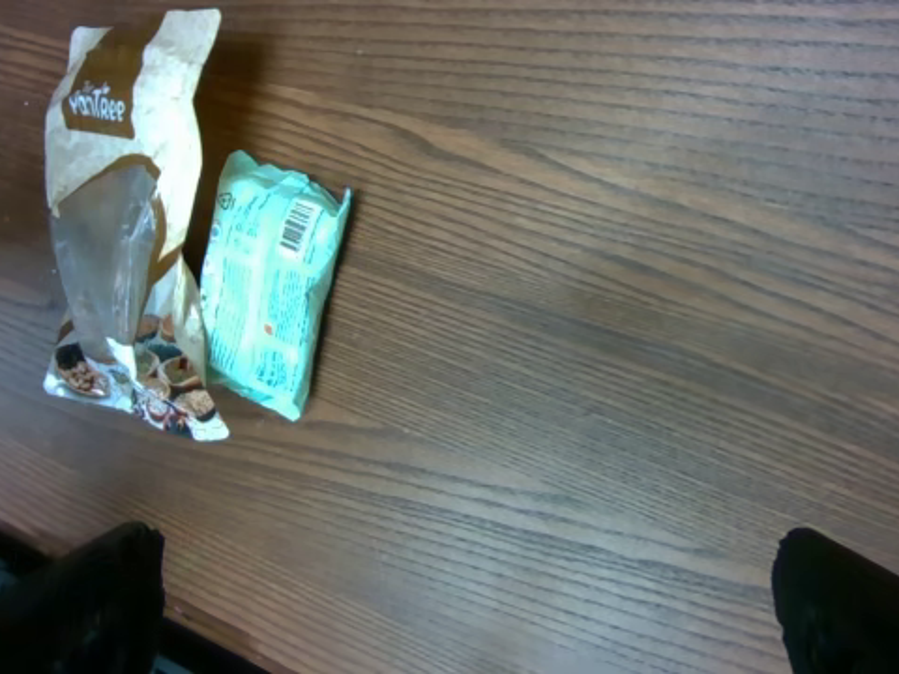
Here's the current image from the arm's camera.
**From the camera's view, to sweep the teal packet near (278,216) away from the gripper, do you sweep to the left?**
Yes

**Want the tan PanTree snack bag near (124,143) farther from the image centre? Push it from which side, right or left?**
Right

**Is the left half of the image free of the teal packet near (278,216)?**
No

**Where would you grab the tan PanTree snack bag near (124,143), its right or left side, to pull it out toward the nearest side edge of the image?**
Left

